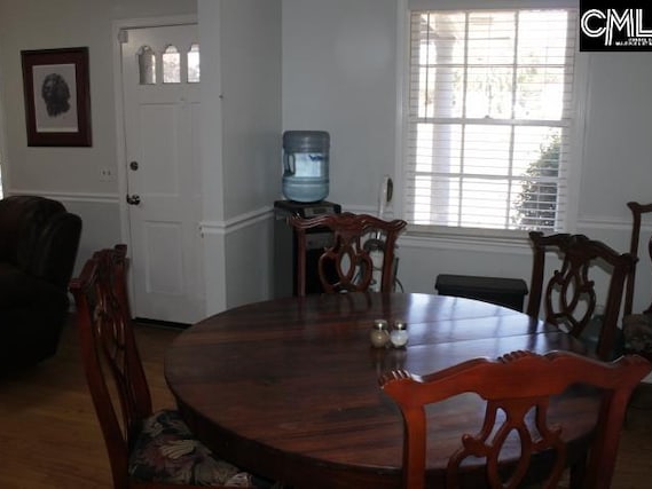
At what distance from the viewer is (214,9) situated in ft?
10.2

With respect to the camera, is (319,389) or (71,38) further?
(71,38)

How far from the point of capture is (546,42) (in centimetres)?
352

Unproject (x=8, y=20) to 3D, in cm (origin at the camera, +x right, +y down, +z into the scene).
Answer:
(-241, -170, 464)

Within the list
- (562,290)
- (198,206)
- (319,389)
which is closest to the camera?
(319,389)

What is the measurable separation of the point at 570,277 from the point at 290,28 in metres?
2.48

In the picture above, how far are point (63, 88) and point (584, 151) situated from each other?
3619mm

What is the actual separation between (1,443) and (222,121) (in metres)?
1.88

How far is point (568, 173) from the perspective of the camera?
359cm

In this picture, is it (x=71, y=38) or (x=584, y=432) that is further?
(x=71, y=38)

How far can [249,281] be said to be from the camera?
372 centimetres

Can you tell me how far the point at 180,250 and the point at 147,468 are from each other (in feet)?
9.10

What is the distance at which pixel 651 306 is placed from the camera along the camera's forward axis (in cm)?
336

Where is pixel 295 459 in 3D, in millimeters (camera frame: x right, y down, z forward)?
(-66, 457, 1312)

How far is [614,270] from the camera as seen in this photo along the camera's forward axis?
83.8 inches

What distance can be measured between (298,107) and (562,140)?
1.63 m

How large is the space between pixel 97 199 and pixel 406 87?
8.00 feet

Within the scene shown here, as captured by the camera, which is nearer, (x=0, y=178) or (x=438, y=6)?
(x=438, y=6)

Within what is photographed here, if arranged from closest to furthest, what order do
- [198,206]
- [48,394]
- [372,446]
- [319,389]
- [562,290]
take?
[372,446], [319,389], [562,290], [48,394], [198,206]

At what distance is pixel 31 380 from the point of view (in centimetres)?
354

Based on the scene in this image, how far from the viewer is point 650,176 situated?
3480 mm

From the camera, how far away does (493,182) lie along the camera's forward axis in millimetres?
3745

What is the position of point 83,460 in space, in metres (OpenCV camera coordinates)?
(-1.07, 0.95, 2.70)
